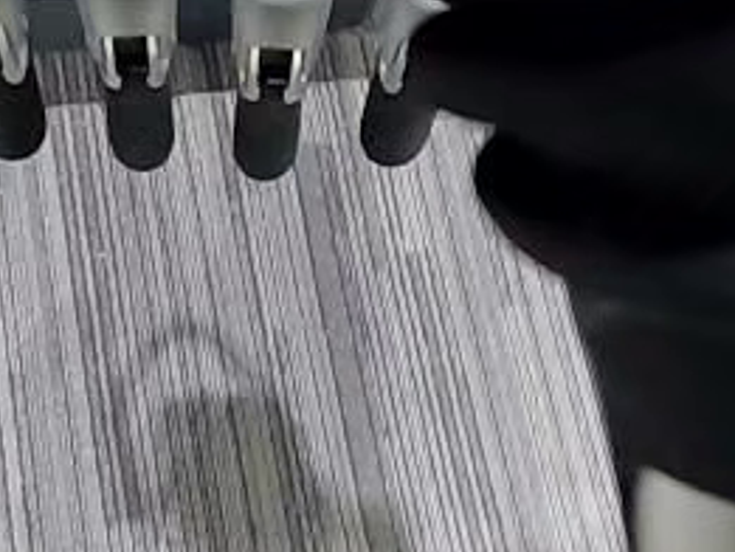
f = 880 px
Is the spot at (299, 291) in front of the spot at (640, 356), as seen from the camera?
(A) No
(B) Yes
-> (A)
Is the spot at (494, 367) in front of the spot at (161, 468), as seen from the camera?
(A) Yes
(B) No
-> (B)
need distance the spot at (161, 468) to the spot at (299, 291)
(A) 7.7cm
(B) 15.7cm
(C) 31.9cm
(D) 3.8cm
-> (B)
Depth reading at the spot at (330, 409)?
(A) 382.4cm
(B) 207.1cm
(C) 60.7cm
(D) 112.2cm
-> (C)
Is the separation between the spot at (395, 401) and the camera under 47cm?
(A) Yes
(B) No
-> (B)
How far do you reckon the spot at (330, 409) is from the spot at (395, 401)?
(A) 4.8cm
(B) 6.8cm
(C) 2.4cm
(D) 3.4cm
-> (A)
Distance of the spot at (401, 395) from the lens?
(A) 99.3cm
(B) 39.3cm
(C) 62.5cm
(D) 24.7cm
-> (C)
